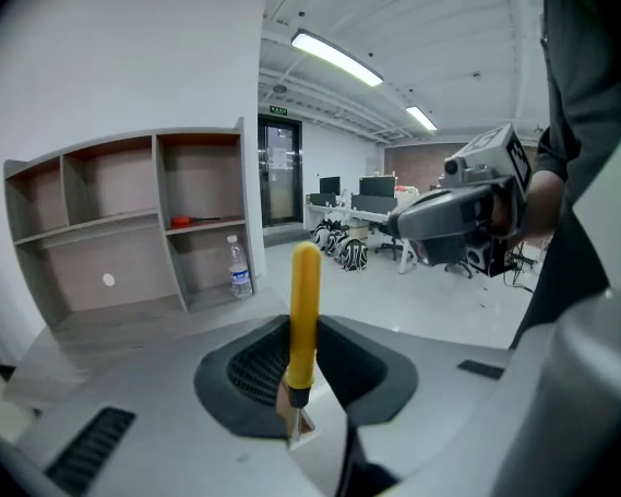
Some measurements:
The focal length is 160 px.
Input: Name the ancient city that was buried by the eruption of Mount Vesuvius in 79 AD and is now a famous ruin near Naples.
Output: The city was Pompeii.
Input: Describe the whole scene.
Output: A gripper holds a tool with a yellow handle in the foreground of a white-walled office. On the left is a wooden shelving unit with a red-handled tool and a bottle, and desks with monitors stand in the background. On the right, a person in dark clothes is holding a grey and black device.
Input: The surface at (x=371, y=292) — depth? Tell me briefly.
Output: Its depth is about 1.89 meters.
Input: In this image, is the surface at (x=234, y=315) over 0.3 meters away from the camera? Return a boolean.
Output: True
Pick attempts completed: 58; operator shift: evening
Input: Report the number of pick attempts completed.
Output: 58 attempts
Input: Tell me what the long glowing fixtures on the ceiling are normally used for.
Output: They are used to light up the room.
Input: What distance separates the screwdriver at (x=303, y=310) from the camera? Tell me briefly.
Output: Its depth is about 0.10 meters.
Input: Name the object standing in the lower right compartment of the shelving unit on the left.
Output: A plastic water bottle
